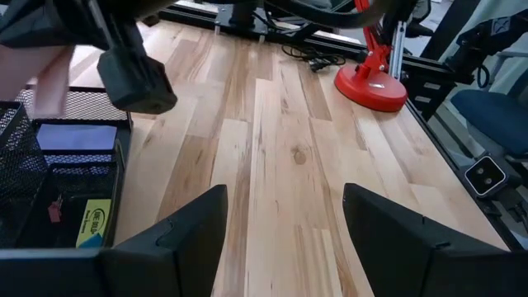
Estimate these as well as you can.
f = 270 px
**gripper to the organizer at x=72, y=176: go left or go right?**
left

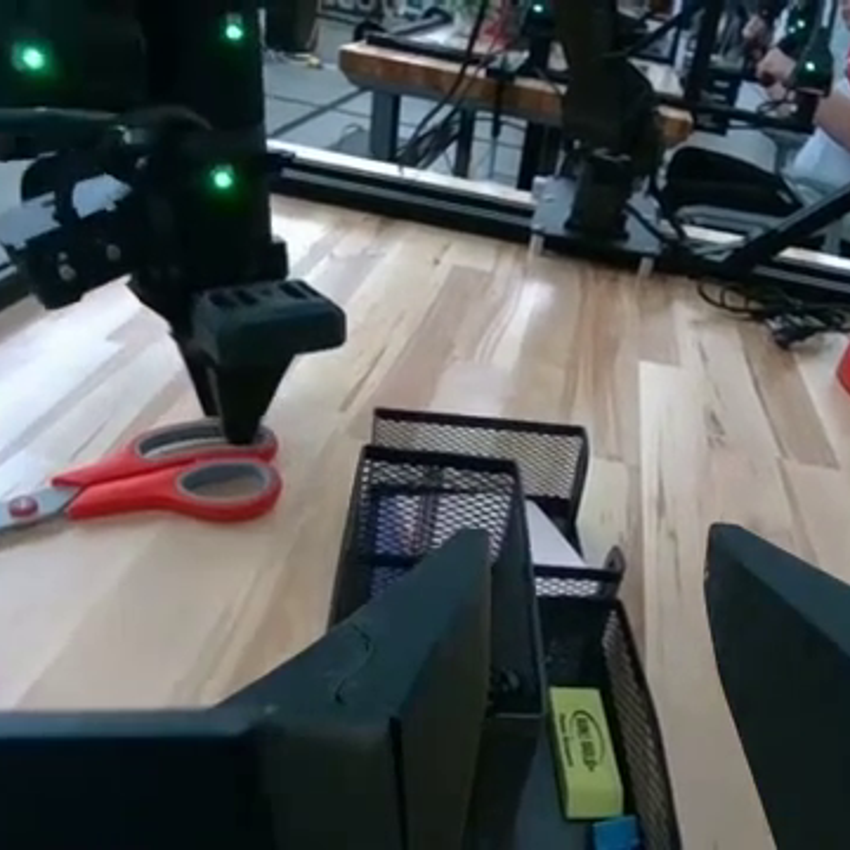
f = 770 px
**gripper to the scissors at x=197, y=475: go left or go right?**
left

